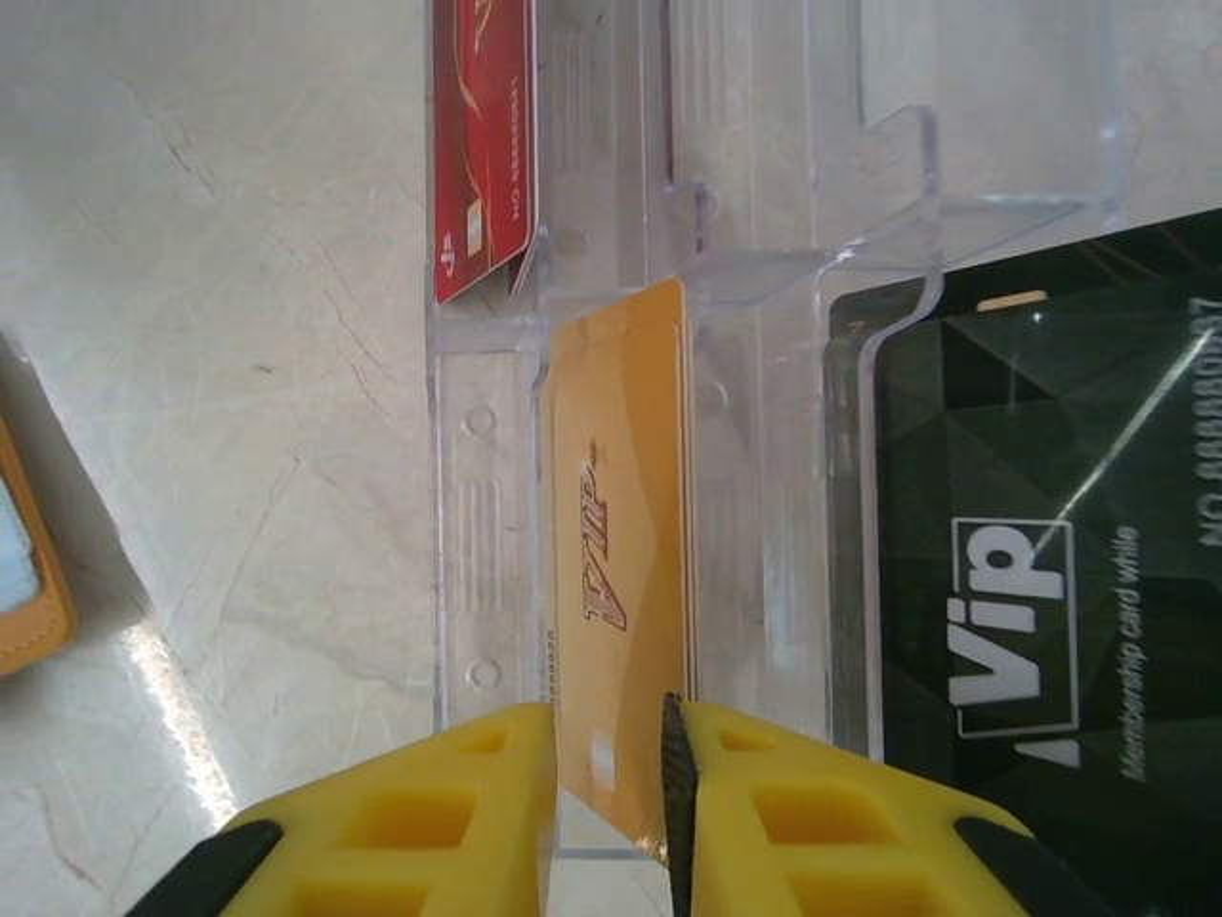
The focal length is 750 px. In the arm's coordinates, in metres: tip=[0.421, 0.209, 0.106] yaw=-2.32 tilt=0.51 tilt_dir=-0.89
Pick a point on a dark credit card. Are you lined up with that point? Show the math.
Dark credit card: pixel (1030, 554)
Going straight down, the gripper lands at: (598, 678)
Gap right in the image ≈ 0.053 m
Gap up in the image ≈ 0.022 m
Image right, in the arm's axes = (cos(yaw), sin(yaw)) = (cos(-2.32), sin(-2.32)) = (-0.681, -0.732)
Image up, in the arm's axes = (-sin(yaw), cos(yaw)) = (0.732, -0.681)
Move = gap right * image right + gap up * image up = 0.053 * (-0.681, -0.732) + 0.022 * (0.732, -0.681) = (-0.020, -0.054) m
New position = tip + move = (0.421, 0.209) + (-0.020, -0.054) = (0.401, 0.155) m
Distance to move = sqrt((-0.020)^2 + (-0.054)^2) = 0.058 m
Lined up (within 0.02 m)? 0.058 >= 0.02, so no
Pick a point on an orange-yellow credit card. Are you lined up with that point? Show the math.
Orange-yellow credit card: pixel (613, 554)
Going straight down, the gripper lands at: (598, 678)
Gap right in the image ≈ 0.003 m
Gap up in the image ≈ 0.020 m
Image right, in the arm's axes = (cos(yaw), sin(yaw)) = (cos(-2.32), sin(-2.32)) = (-0.681, -0.732)
Image up, in the arm's axes = (-sin(yaw), cos(yaw)) = (0.732, -0.681)
Move = gap right * image right + gap up * image up = 0.003 * (-0.681, -0.732) + 0.020 * (0.732, -0.681) = (0.013, -0.016) m
New position = tip + move = (0.421, 0.209) + (0.013, -0.016) = (0.434, 0.193) m
Distance to move = sqrt(0.013^2 + (-0.016)^2) = 0.021 m
Lined up (within 0.02 m)? 0.021 >= 0.02, so no
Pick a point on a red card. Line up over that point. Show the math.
Red card: pixel (482, 146)
Going straight down, the gripper lands at: (598, 678)
Gap right in the image ≈ -0.021 m
Gap up in the image ≈ 0.103 m
Image right, in the arm's axes = (cos(yaw), sin(yaw)) = (cos(-2.32), sin(-2.32)) = (-0.681, -0.732)
Image up, in the arm's axes = (-sin(yaw), cos(yaw)) = (0.732, -0.681)
Move = gap right * image right + gap up * image up = -0.021 * (-0.681, -0.732) + 0.103 * (0.732, -0.681) = (0.090, -0.055) m
New position = tip + move = (0.421, 0.209) + (0.090, -0.055) = (0.511, 0.154) m
Distance to move = sqrt(0.090^2 + (-0.055)^2) = 0.105 m
Lined up before moving (within 0.02 m)? 0.105 >= 0.02, so no
